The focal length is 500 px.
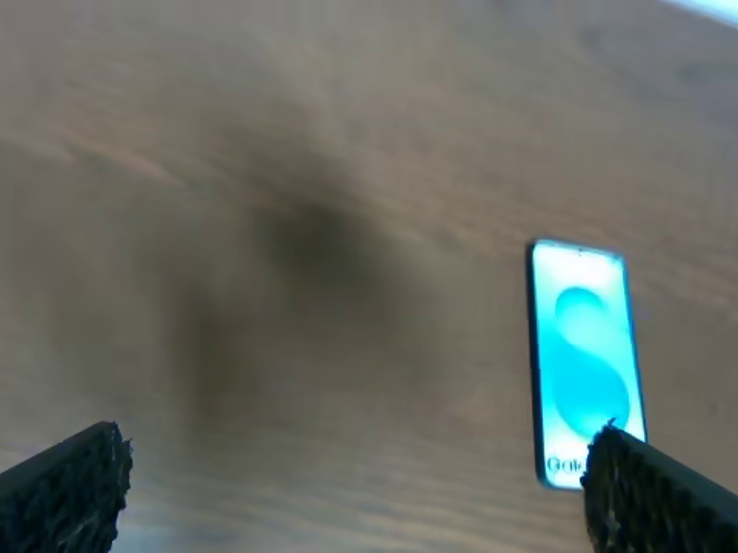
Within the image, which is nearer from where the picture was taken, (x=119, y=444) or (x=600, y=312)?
(x=119, y=444)

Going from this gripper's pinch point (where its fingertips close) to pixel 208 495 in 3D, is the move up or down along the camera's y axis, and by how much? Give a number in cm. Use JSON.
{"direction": "down", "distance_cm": 7.5}

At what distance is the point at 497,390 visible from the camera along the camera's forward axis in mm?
309

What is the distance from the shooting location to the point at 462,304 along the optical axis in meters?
0.325

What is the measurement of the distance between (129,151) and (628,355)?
345mm

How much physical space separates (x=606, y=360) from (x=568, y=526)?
10.6 centimetres

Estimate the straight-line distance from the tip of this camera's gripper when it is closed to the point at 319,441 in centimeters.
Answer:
18.4

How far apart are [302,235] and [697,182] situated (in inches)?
13.93

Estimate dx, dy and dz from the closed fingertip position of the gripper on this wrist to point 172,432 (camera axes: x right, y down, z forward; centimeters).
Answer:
(-9.7, 4.5, 15.6)

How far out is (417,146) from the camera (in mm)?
363

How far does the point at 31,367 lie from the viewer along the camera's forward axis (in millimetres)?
244

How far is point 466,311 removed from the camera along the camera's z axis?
32.4 cm

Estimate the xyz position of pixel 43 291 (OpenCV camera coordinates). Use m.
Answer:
(-0.171, 0.008, 0.258)

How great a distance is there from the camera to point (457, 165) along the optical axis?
14.43 inches

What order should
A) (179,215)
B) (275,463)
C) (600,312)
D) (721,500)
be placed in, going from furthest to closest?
(600,312) > (179,215) > (275,463) > (721,500)

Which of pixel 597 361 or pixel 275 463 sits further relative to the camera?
pixel 597 361

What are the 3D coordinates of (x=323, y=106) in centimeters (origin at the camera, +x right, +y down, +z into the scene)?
(-3.2, -12.0, 35.3)

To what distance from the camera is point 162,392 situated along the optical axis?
0.256 meters

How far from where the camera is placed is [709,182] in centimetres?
43.9

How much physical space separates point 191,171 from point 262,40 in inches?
4.85

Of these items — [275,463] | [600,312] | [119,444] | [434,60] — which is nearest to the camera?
[119,444]

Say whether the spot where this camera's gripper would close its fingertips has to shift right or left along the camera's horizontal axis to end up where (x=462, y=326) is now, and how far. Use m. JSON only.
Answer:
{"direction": "right", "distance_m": 0.061}

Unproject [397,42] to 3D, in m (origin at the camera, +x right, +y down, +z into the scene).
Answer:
(0.022, -0.187, 0.397)

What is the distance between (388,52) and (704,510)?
1.265 ft

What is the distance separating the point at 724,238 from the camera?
41.8cm

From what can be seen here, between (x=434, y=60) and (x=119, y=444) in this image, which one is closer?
(x=119, y=444)

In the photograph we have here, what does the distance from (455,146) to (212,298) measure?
0.209 metres
